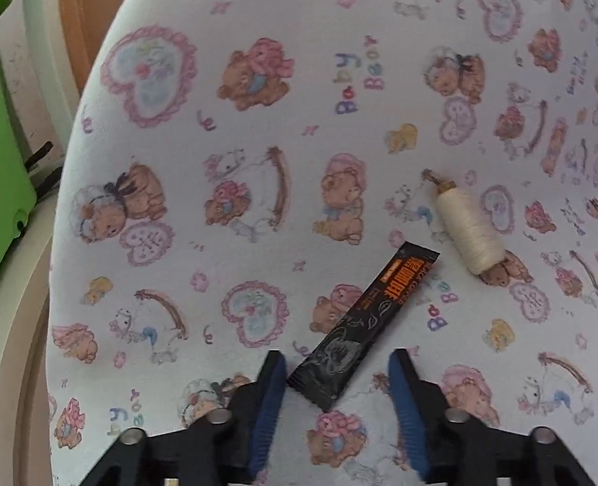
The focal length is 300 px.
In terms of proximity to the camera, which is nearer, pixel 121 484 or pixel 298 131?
pixel 121 484

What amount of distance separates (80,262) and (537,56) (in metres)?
0.254

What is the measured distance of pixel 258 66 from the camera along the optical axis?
105 millimetres

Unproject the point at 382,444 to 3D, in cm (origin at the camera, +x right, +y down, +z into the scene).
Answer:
(3.1, 7.7, 9.5)

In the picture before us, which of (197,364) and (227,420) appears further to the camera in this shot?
(197,364)

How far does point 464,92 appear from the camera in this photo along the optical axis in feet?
0.420

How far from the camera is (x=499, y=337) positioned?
119 millimetres

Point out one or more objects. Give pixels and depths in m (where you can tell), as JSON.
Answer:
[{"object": "cream thread spool", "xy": [471, 226]}, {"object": "teddy-bear print cloth", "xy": [248, 226], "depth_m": 0.149}]

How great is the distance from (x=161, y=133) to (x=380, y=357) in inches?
4.99

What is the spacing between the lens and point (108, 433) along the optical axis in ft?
0.344

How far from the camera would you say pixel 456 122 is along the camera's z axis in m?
0.139

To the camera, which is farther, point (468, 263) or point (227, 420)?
point (468, 263)

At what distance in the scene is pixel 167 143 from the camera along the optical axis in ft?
0.332

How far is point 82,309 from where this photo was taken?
0.386ft

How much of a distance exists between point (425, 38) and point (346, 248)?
0.385 ft

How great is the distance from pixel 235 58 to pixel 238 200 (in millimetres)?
66

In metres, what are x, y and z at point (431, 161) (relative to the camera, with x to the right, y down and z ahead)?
(0.071, -0.046, 0.152)

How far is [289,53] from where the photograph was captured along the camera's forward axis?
4.27 inches
